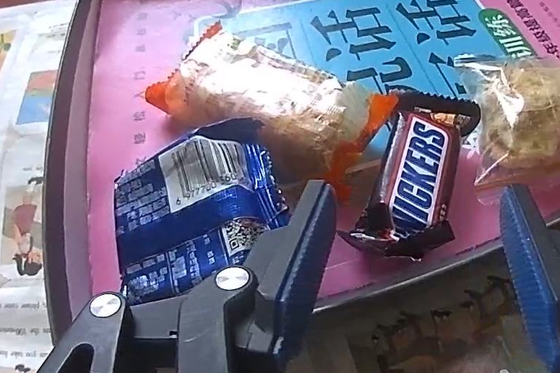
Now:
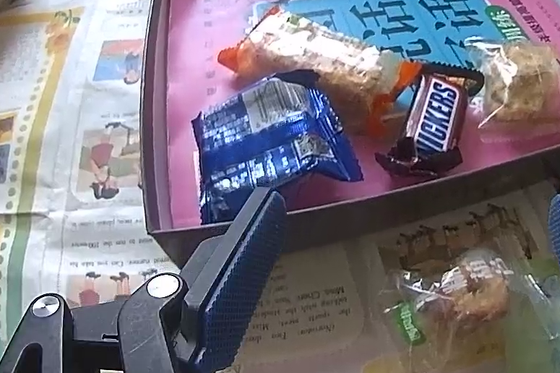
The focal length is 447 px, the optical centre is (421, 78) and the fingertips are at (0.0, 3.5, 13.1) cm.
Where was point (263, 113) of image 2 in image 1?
[184, 185]
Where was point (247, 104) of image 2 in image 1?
[165, 171]
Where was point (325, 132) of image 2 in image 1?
[265, 212]
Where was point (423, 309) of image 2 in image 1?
out of view
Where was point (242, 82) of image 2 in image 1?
[175, 128]
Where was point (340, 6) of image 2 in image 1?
[299, 18]
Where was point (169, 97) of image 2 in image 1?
[90, 147]
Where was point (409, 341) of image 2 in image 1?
out of view
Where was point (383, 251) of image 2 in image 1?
[356, 349]
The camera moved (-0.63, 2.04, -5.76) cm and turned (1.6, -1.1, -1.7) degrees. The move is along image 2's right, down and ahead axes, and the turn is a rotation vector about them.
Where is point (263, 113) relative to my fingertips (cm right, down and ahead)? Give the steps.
Same point in image 1: (184, 185)
Lens distortion: too large to triangulate
Depth by eye ≈ 18.4 cm
Right of the camera ≈ -6.8 cm
Down from the camera ≈ 1.5 cm
From the fingertips = (right, down, depth) - fingertips = (-6.8, 1.5, 18.4) - (0.0, 3.5, 13.1) = (-6.8, -2.0, 5.3) cm
Between the fingers? no
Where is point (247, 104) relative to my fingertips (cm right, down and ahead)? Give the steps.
Same point in image 1: (165, 171)
Lens distortion: too large to triangulate
Depth by eye ≈ 18.6 cm
Right of the camera ≈ -7.7 cm
Down from the camera ≈ 1.1 cm
From the fingertips = (right, down, depth) - fingertips = (-7.7, 1.1, 18.6) - (0.0, 3.5, 13.1) = (-7.7, -2.4, 5.5) cm
Between the fingers? no
